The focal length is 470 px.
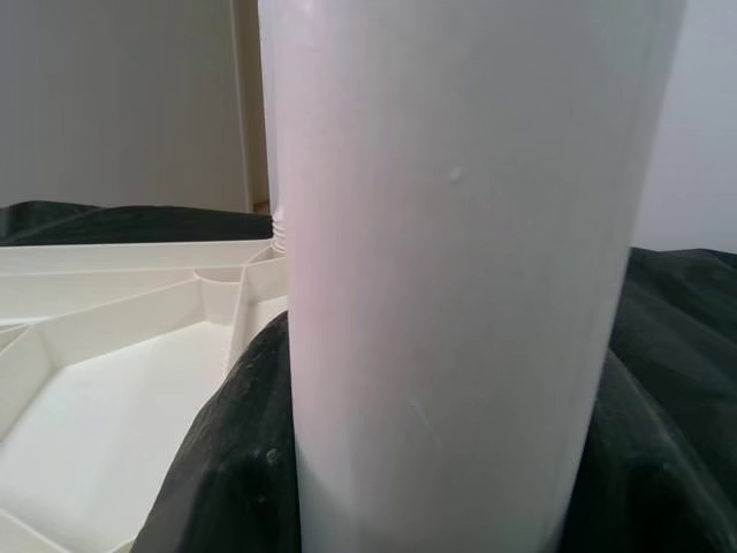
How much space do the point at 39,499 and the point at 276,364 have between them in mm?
188

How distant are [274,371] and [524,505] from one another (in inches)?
1.45

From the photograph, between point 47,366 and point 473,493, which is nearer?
point 473,493

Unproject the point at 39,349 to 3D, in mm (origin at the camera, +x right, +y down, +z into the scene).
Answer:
(-182, 44, 258)

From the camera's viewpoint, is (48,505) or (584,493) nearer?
(584,493)

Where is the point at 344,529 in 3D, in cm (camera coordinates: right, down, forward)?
(-0.3, 3.3, 5.9)

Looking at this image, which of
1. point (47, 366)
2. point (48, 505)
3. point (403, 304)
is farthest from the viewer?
point (47, 366)

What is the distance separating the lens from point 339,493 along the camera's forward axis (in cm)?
5.8

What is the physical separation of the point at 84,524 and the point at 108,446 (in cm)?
4.3

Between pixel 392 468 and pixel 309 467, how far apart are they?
0.038 feet

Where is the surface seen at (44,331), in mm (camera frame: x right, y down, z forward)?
(-183, 34, 264)

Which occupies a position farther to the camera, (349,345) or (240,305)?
(240,305)

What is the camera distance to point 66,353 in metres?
0.267

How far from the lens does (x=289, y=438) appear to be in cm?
6.1

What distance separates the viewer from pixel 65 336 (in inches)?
10.57

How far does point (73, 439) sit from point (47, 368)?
5.9cm

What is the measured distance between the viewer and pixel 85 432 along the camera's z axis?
0.224 meters

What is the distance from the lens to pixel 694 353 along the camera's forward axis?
26.0 centimetres

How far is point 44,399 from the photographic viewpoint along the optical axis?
244 millimetres

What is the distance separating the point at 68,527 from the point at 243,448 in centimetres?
17.4

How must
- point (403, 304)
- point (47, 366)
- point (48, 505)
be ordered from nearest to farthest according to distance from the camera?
point (403, 304) < point (48, 505) < point (47, 366)

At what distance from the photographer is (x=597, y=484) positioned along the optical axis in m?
0.057

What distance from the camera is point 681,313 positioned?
304 mm
